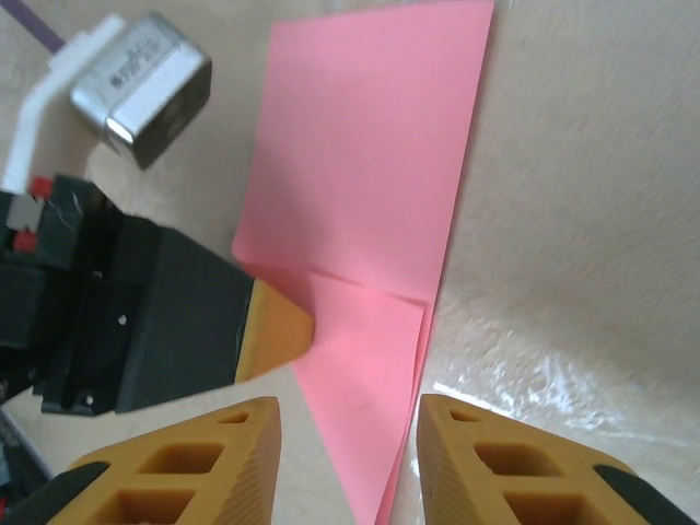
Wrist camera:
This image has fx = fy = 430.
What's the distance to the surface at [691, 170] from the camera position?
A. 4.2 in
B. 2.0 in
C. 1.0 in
A.
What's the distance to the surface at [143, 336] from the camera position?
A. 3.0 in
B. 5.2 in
B.
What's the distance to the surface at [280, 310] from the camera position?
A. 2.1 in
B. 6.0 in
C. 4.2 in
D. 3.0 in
B.
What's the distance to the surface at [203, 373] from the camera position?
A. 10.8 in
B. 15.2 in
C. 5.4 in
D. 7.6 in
C.
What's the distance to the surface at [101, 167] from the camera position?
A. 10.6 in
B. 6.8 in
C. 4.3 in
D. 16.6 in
A.
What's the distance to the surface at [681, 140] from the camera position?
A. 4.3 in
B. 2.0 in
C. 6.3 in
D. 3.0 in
A.
